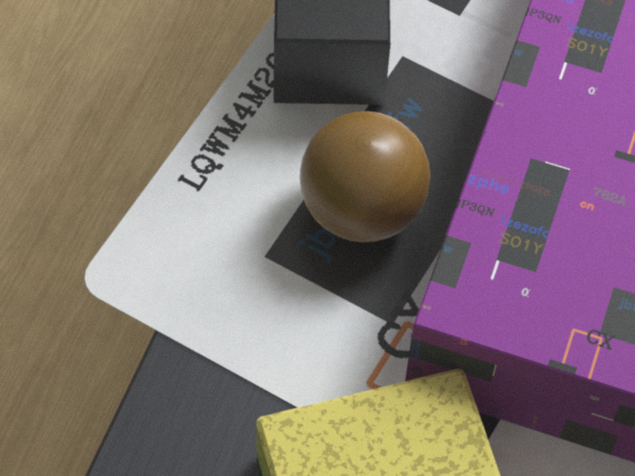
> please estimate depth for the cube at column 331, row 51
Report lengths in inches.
33 inches.
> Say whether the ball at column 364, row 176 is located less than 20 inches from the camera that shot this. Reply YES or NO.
NO.
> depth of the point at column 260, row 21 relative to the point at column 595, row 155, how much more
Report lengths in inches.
35 inches.
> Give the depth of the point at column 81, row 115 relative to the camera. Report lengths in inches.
65 inches.
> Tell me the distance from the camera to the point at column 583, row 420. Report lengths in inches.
31 inches.
